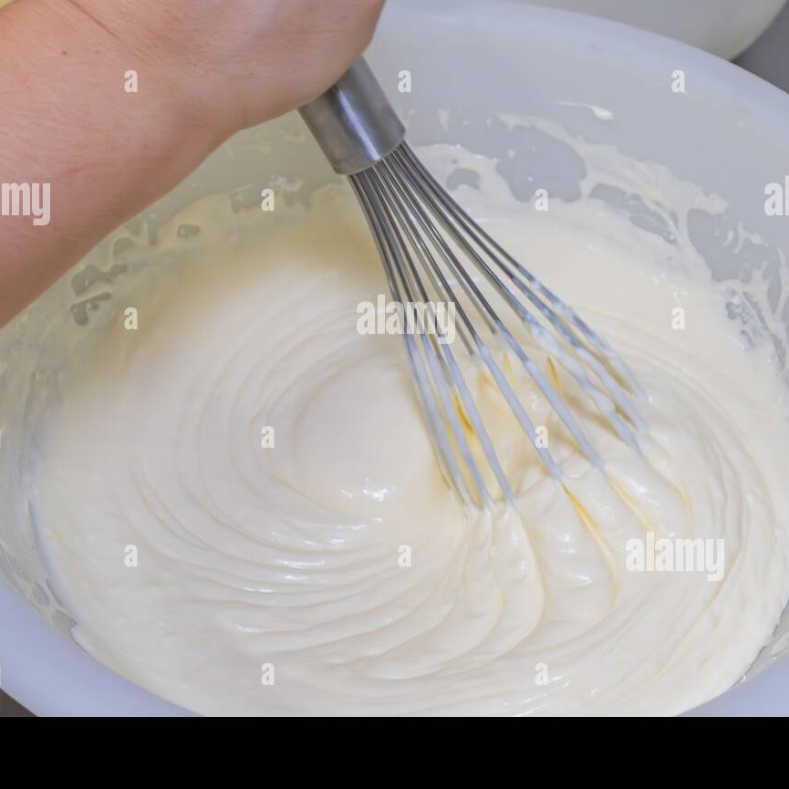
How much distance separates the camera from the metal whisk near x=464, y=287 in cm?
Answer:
Approx. 59.1 cm.
